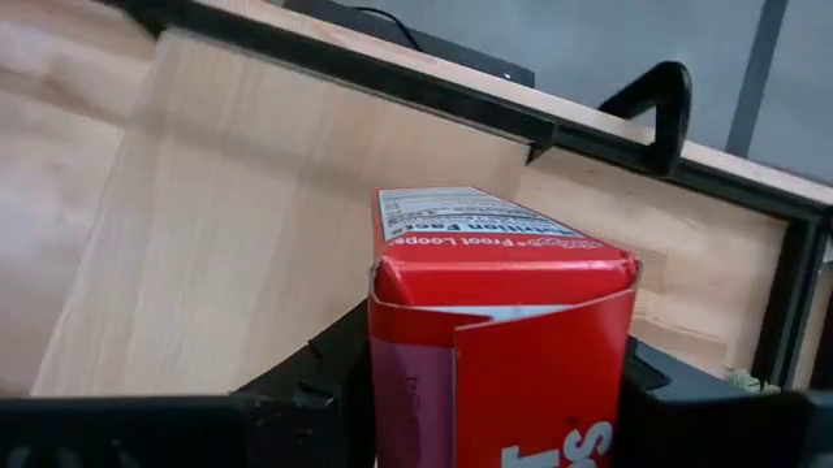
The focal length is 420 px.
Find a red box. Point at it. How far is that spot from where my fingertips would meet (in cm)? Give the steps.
Where the fingertips would meet: at (465, 307), depth ≈ 10.9 cm
Red box: at (501, 300), depth ≈ 6.1 cm
Ahead = object depth - fingertip depth = 6.1 - 10.9 = -4.8 cm
Right of the fingertips ≈ 0.1 cm
Down from the fingertips ≈ -0.9 cm
Straight-line distance = sqrt(ahead^2 + right^2 + down^2) = sqrt((-4.8)^2 + 0.1^2 + (-0.9)^2) = 4.9 cm
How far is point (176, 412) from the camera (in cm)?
3.5
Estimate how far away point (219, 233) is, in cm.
20.7
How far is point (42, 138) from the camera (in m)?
0.345
